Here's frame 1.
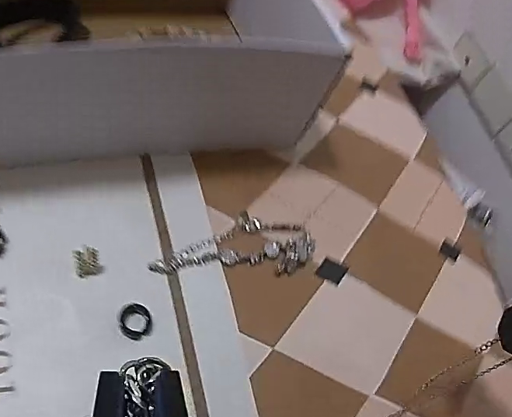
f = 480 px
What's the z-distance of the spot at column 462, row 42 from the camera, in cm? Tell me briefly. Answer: Looks like 78.2 centimetres.
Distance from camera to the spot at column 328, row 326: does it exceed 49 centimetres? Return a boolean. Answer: False
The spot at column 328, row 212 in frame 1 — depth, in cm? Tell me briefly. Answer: Estimated at 24.3 centimetres.
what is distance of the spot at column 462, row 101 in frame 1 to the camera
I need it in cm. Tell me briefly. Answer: Looks like 81.8 centimetres.
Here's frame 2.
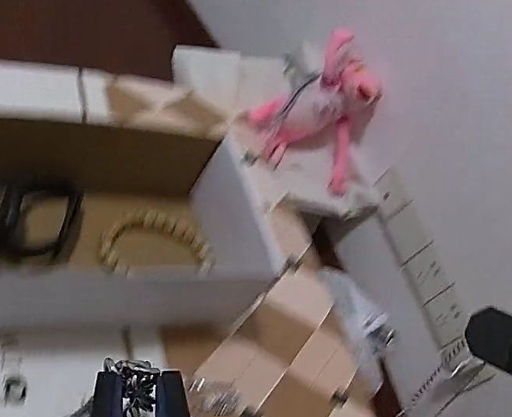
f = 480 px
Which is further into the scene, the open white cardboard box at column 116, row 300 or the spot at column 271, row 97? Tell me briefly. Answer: Probably the spot at column 271, row 97.
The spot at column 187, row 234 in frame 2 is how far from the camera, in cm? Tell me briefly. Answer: Roughly 36.4 centimetres.
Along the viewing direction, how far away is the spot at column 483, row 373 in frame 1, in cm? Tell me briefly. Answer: 22.8 centimetres.
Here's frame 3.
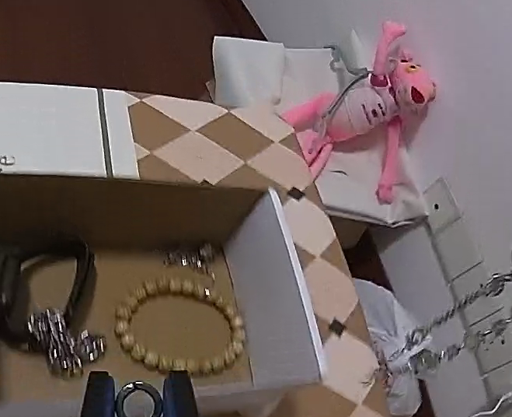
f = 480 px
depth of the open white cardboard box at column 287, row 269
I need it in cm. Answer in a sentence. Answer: I'd estimate 27.4 centimetres.
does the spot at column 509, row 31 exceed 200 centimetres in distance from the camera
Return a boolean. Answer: False
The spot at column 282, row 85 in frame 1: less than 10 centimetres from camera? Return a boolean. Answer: False
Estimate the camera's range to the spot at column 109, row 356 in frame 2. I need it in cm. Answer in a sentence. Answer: The camera is 27.6 centimetres from the spot at column 109, row 356 in frame 2.
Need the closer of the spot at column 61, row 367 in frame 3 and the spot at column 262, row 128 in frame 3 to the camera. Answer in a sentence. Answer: The closer one is the spot at column 61, row 367 in frame 3.
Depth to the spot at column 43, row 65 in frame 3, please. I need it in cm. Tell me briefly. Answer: Roughly 101.1 centimetres.
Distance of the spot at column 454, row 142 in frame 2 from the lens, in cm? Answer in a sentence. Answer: The camera is 82.3 centimetres from the spot at column 454, row 142 in frame 2.
